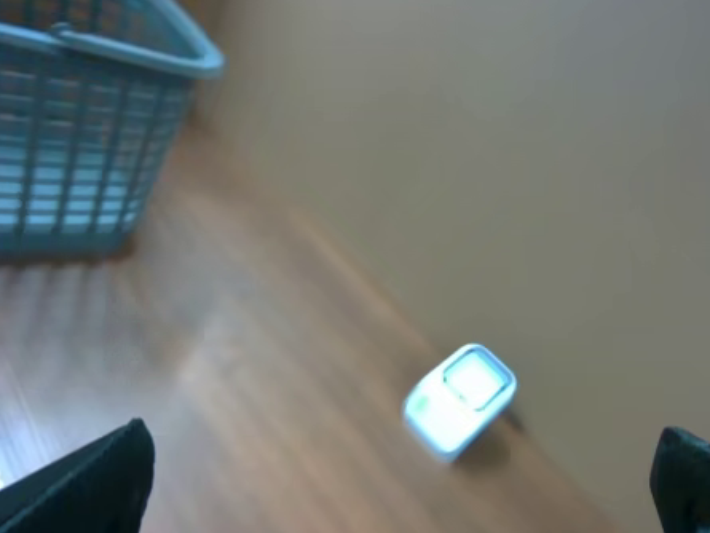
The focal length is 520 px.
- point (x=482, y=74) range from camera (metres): 0.688
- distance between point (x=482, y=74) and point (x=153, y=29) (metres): 0.443
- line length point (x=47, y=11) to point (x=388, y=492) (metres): 0.726
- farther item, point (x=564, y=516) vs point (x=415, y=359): point (x=415, y=359)
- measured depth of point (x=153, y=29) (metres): 0.709
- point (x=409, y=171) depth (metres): 0.796
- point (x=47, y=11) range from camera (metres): 0.692
